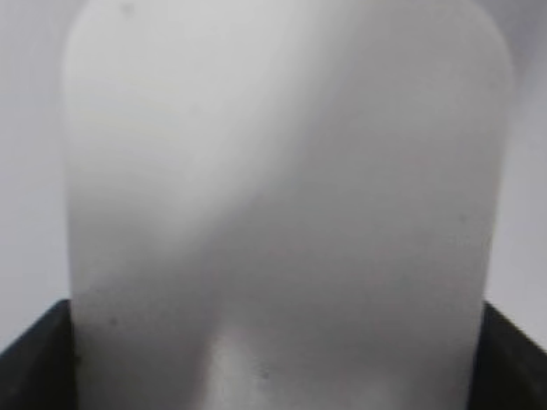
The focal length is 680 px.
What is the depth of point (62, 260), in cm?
25.2
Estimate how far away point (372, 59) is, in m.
0.091
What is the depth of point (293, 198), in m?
0.098
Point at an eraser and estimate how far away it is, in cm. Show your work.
Location: (283, 209)
Endpoints: (70, 263), (487, 263)
Size in pixels = 487 − 70 = 417 px
Actual size ≈ 6.2 cm
Distance = focal length × actual size / size in pixels = 680 × 6.2 / 417 = 10.1 cm
